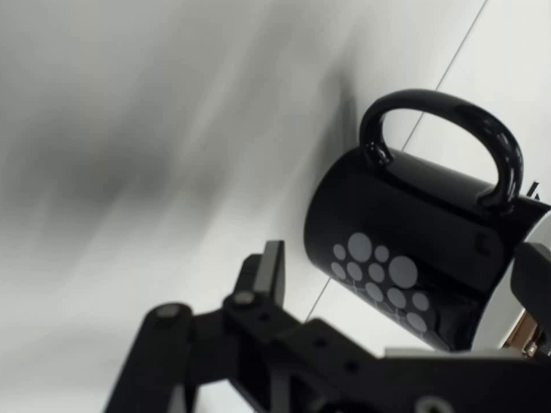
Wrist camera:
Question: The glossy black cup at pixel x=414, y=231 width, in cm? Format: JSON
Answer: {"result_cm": 9.7}

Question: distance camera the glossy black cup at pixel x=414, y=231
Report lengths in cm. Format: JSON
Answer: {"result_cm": 19.1}

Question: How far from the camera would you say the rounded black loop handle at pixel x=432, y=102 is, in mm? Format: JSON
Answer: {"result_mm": 174}

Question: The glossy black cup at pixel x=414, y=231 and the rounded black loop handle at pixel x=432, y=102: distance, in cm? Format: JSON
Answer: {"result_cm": 5.7}

